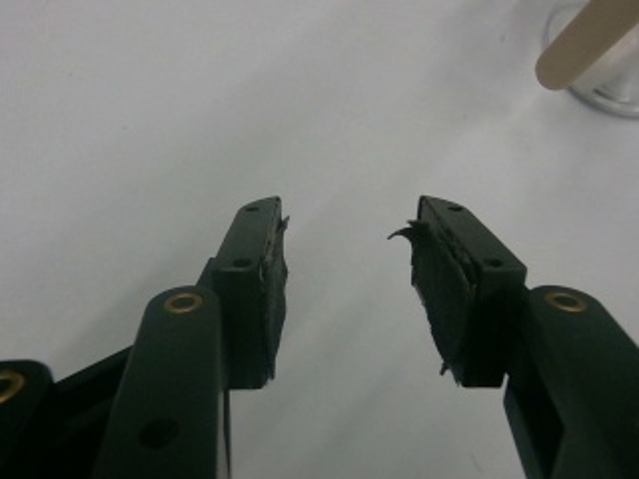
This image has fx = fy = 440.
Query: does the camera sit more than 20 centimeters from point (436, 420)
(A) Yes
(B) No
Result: B
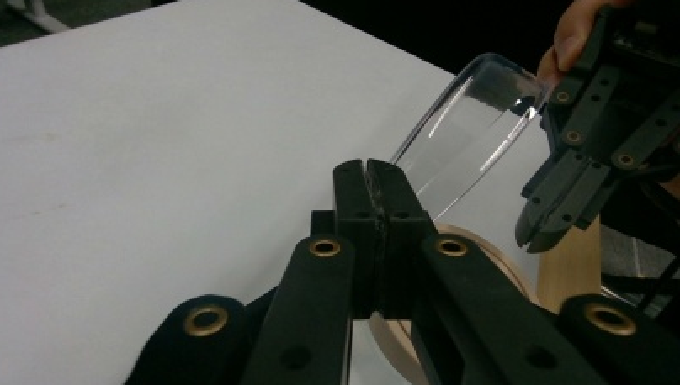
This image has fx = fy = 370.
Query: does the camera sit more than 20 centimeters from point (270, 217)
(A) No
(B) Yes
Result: B
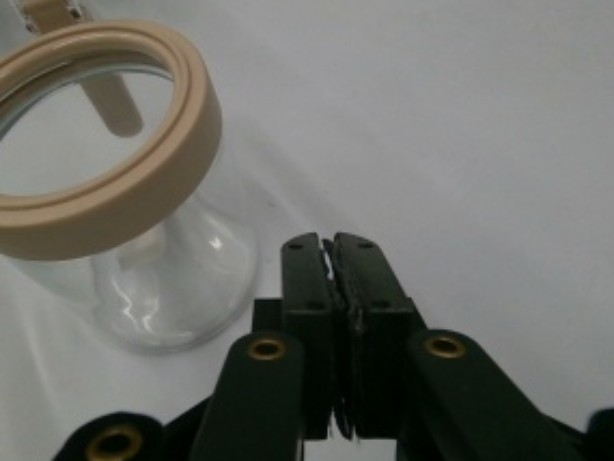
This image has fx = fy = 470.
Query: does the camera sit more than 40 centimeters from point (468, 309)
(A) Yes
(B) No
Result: B
